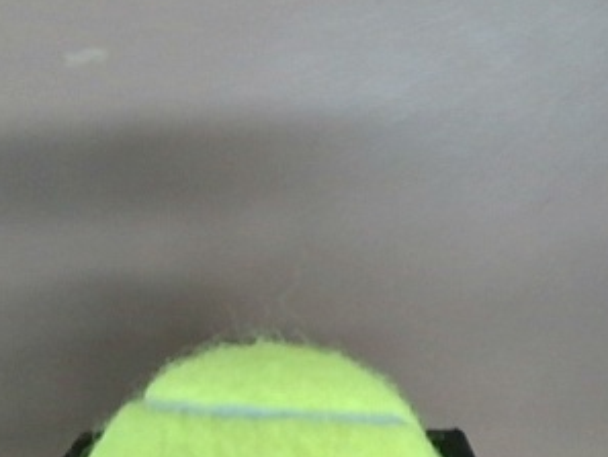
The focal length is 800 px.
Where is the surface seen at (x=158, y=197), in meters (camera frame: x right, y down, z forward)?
(-0.048, -0.010, 0.262)

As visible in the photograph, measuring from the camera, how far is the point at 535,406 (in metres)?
0.270

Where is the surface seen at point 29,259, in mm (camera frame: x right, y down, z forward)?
(-91, 10, 265)

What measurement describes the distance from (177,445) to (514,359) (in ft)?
0.581

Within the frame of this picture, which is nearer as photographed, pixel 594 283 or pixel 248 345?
pixel 248 345

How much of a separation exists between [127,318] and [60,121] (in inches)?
2.70

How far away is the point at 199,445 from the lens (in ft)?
0.377

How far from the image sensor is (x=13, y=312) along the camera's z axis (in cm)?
26.8

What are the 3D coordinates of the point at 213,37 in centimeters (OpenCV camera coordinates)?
(-2.9, -6.2, 25.5)

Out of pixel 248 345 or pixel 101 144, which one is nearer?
pixel 248 345

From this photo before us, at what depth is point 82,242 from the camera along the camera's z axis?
0.265m

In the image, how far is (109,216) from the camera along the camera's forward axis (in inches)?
10.36

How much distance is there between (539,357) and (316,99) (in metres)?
0.114

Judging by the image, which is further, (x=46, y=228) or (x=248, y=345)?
(x=46, y=228)

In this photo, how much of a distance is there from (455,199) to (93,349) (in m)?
0.130

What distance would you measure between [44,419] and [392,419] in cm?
18.3

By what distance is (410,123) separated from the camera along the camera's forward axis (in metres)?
0.258

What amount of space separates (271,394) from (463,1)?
0.571ft

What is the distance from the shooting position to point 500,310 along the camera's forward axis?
10.47 inches

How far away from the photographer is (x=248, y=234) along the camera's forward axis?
26.4 centimetres

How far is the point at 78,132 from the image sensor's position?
260mm
